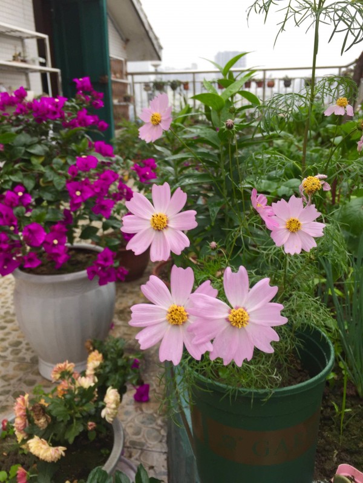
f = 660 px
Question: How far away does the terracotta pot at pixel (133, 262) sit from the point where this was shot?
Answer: 178.4 cm

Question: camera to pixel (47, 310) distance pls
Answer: 121.6 cm

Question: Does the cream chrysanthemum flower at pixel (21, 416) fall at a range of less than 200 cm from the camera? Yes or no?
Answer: yes

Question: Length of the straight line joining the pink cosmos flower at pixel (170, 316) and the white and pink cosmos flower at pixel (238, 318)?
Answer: 6.3 cm

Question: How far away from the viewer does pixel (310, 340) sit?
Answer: 78.1 cm

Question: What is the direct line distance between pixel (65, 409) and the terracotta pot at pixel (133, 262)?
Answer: 89.9 cm

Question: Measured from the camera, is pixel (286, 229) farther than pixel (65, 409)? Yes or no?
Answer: no

